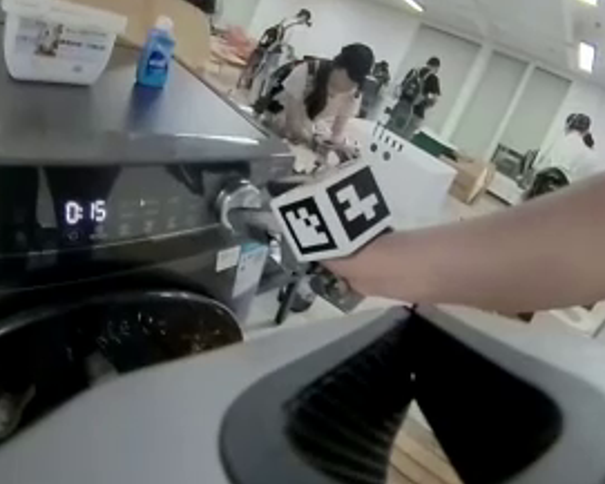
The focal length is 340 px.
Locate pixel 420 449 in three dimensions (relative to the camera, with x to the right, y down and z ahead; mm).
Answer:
(409, 843, 1249)

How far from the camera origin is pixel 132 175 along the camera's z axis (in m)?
0.343

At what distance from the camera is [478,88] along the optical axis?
3.904m

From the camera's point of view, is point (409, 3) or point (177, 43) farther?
point (409, 3)

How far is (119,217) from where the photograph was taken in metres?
0.358

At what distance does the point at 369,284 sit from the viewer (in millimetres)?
324

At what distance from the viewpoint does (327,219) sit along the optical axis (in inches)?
10.94

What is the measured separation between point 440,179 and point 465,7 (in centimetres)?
279.4

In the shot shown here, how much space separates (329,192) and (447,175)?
3.288 m

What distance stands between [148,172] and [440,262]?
302mm

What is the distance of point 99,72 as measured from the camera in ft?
1.430

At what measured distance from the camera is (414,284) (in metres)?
0.293

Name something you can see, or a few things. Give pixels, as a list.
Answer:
- washing machine (16, 228)

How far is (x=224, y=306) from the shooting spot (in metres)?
0.522

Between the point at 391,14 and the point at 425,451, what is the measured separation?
5.076 m

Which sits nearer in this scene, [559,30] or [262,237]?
[262,237]

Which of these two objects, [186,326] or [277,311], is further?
[277,311]

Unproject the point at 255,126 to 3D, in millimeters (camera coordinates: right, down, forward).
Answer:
(-85, -191, 558)
